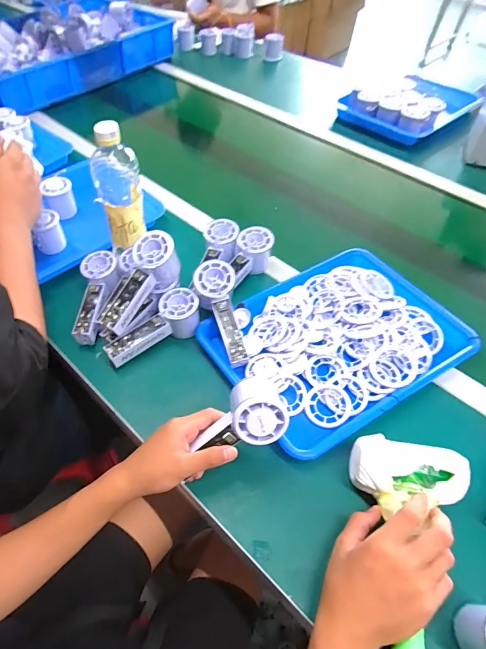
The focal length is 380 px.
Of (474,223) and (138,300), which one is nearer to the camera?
(138,300)

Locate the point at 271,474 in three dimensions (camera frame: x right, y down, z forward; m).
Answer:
(0.034, 0.188, 0.456)

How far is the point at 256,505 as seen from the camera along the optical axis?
0.429m

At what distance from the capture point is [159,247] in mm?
549

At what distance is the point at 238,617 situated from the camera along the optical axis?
1.698ft

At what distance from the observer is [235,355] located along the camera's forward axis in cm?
52.4

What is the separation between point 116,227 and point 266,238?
242mm

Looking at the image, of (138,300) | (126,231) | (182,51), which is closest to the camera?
(138,300)

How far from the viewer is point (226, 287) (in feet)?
1.820

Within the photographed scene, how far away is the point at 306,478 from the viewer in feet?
1.475

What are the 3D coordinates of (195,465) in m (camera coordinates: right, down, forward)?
(-0.052, 0.153, 0.387)

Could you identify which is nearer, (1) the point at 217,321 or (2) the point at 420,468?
(2) the point at 420,468

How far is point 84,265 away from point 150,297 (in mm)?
120

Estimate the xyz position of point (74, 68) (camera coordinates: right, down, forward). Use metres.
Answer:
(-0.452, -0.660, 1.069)

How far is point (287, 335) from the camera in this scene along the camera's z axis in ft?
1.832

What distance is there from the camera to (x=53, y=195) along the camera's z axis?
72.1cm

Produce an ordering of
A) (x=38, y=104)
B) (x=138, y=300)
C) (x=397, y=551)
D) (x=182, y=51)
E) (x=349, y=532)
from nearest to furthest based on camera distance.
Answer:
(x=397, y=551), (x=349, y=532), (x=138, y=300), (x=38, y=104), (x=182, y=51)

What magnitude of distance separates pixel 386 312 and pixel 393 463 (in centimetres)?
25.9

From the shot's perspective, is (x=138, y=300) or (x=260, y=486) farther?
(x=138, y=300)

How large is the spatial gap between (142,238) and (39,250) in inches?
10.24

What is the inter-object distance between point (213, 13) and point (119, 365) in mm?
1422

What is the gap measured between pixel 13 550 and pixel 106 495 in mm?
110

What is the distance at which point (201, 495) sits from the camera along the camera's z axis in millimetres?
435
